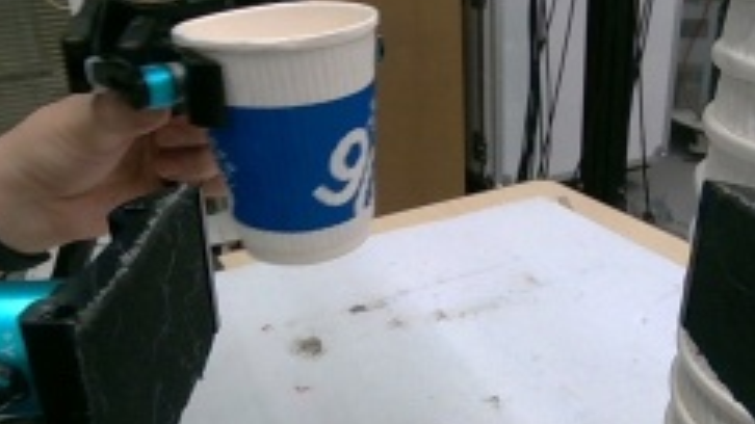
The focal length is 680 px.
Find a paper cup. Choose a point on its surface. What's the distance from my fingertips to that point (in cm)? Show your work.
Where the fingertips would meet: pixel (449, 300), depth ~ 11.2 cm
Paper cup: pixel (291, 51), depth ~ 22.8 cm
Forward = object depth - fingertip depth = 22.8 - 11.2 = 11.6 cm
Right of the fingertips ~ -4.4 cm
Down from the fingertips ~ -7.7 cm
Distance = sqrt(forward**2 + right**2 + down**2) = sqrt(11.6**2 + (-4.4)**2 + (-7.7)**2) = 14.6 cm
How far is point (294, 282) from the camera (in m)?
0.648
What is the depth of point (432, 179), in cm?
227.9
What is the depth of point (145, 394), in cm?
8.4
